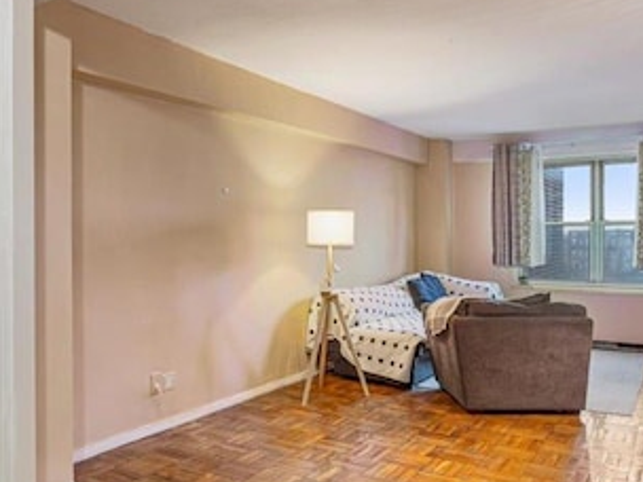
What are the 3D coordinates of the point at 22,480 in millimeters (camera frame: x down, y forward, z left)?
(890, 2269, 1111)

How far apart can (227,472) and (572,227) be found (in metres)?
5.51

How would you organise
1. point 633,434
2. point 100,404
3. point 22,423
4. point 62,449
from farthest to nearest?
point 633,434 > point 100,404 > point 62,449 > point 22,423

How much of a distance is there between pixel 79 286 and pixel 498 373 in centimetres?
274

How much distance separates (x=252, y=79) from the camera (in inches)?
173

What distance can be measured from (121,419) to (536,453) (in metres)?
2.29

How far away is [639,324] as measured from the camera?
6960 mm

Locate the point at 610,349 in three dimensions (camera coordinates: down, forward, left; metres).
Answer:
(1.12, 6.97, -2.91)

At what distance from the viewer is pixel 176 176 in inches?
156

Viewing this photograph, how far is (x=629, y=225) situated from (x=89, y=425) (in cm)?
603

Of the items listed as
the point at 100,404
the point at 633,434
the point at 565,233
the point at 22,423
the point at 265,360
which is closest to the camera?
the point at 22,423

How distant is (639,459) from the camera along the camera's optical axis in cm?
360

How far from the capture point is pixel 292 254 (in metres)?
5.20

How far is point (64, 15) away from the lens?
9.48 feet

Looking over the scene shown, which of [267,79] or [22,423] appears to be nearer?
[22,423]

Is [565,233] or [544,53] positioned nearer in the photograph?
[544,53]

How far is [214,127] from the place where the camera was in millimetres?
4310

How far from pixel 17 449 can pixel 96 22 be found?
81.8 inches

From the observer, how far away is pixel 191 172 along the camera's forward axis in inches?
161

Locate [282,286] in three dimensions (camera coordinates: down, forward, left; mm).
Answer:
(359, 5071, 326)

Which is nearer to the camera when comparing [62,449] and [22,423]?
[22,423]

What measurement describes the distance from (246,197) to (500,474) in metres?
2.45

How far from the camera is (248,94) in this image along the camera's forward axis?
435cm
